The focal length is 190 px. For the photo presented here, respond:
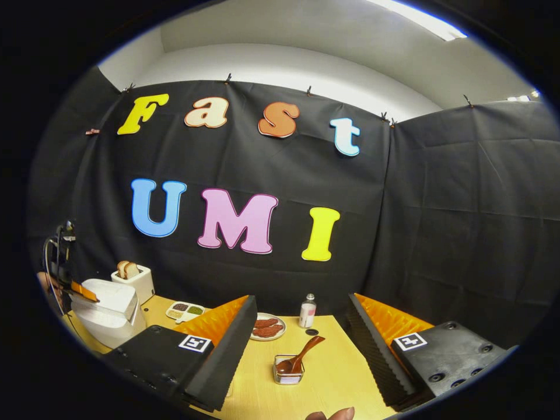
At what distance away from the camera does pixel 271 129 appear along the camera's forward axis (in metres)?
0.889

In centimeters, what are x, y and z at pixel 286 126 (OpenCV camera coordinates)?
(2.2, -50.3, 90.4)

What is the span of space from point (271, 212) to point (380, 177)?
2.297ft

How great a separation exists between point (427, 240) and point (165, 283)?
4.415 feet

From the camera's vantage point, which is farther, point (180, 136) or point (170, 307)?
point (180, 136)

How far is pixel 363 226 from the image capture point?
38.39 inches

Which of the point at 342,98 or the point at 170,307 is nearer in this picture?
the point at 170,307

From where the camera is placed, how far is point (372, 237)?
0.989 m

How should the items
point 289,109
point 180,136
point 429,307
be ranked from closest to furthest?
point 429,307 < point 180,136 < point 289,109

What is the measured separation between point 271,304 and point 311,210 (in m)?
0.604

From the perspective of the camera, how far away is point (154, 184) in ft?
2.539

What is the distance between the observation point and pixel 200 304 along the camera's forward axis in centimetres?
82.1

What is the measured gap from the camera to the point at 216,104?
0.828 meters

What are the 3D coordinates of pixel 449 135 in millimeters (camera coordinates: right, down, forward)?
(832, -448, 571)

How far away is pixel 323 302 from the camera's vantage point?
928 millimetres

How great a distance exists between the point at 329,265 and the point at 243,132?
0.904m

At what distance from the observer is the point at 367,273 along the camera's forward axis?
98.6 cm

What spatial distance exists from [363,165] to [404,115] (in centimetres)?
80.6

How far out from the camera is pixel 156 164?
2.525ft

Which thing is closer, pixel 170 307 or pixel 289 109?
pixel 170 307

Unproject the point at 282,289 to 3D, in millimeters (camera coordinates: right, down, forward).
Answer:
(5, 462, 889)

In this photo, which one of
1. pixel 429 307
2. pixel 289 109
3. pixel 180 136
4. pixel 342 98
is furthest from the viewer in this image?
pixel 342 98

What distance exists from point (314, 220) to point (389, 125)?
94.9cm
